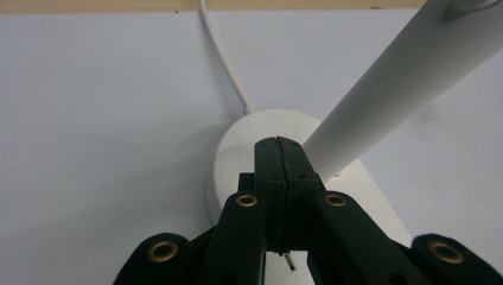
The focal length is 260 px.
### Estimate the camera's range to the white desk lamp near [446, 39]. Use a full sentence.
The estimated depth of the white desk lamp near [446, 39] from the camera is 64 mm.

